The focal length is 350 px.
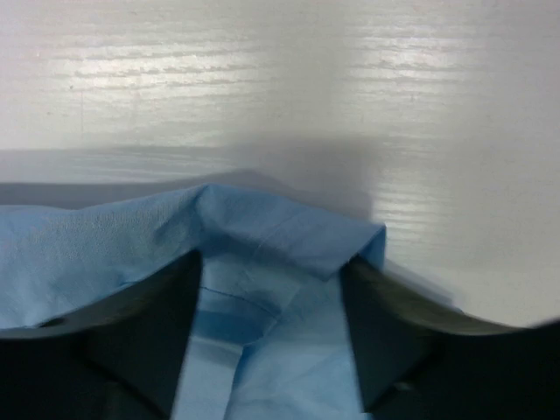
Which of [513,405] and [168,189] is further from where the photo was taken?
[168,189]

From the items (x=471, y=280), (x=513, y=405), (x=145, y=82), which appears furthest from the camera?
(x=471, y=280)

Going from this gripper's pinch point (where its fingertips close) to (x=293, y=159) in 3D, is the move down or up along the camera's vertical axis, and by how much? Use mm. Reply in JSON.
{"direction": "up", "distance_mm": 41}

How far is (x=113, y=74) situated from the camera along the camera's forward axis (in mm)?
135

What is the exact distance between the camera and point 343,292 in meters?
0.143

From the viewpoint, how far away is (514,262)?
15.6 cm

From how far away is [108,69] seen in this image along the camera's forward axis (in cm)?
13.4

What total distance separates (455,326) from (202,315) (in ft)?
0.405

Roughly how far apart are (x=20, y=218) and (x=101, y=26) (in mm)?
88

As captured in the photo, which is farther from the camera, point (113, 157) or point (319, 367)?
point (319, 367)

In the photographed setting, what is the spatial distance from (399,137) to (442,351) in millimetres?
100

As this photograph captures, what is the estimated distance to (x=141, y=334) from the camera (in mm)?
86

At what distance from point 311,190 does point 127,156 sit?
7.9 cm

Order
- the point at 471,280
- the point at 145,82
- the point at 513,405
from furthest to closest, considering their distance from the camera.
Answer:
1. the point at 471,280
2. the point at 145,82
3. the point at 513,405

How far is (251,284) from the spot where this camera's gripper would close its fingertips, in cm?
1.7

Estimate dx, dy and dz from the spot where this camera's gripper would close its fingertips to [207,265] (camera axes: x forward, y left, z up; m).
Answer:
(0.007, 0.028, -0.005)

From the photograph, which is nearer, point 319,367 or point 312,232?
point 312,232

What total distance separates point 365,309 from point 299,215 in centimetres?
5.3

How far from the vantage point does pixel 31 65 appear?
0.442ft

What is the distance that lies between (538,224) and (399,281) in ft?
0.209

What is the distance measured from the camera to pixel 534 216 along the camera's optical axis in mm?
147

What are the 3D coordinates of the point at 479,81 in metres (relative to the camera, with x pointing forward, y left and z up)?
(0.128, -0.074, 0.049)

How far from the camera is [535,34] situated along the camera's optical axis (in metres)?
0.122

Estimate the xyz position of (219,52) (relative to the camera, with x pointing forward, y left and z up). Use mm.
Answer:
(130, 24, 60)

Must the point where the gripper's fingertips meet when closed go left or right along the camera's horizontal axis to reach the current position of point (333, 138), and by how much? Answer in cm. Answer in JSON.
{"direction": "right", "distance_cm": 2.6}

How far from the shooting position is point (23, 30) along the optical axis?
0.130 metres

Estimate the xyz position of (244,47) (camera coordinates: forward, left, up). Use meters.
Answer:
(0.128, 0.014, 0.062)
